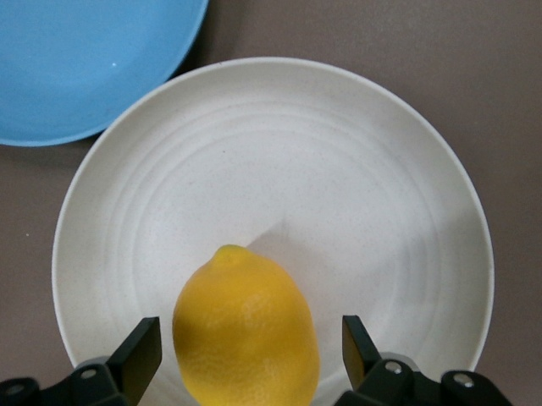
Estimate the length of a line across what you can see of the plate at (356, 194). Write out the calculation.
Real span ≈ 21.2 cm
Edge pixels: (55, 231), (489, 231)
Apparent span = 489 - 55 = 434 px
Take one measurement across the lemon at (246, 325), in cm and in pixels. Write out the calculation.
Real span ≈ 6.3 cm
Edge pixels: (173, 325), (313, 325)
Apparent span = 313 - 173 = 140 px
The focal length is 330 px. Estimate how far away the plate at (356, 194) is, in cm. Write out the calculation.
Depth = focal length × real span / apparent span = 330 × 21.2 / 434 = 16.1 cm
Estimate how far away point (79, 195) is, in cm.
16.2
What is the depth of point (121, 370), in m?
0.114
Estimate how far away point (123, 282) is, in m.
0.184
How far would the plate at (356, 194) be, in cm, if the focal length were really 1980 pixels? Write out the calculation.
Depth = focal length × real span / apparent span = 1980 × 21.2 / 434 = 96.7 cm
